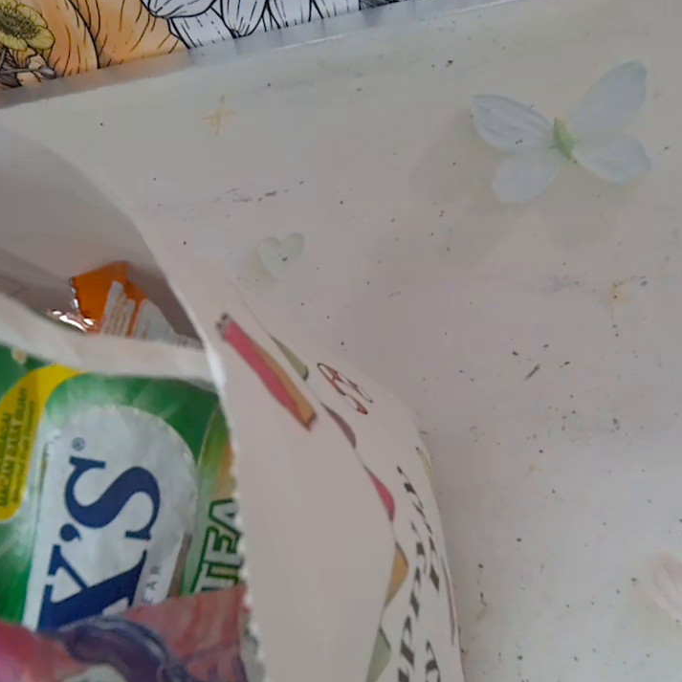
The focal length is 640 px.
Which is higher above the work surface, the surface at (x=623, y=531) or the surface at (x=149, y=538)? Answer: surface at (x=149, y=538)
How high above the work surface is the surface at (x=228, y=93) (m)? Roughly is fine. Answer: 0.00
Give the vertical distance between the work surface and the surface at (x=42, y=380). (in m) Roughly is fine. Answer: 0.24
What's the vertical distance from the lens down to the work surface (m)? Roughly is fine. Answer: 0.34
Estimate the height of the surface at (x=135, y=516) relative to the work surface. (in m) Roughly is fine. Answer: 0.22
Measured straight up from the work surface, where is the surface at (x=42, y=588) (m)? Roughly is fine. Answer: 0.23
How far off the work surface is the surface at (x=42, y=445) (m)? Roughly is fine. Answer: 0.24
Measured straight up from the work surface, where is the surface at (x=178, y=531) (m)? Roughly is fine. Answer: 0.22
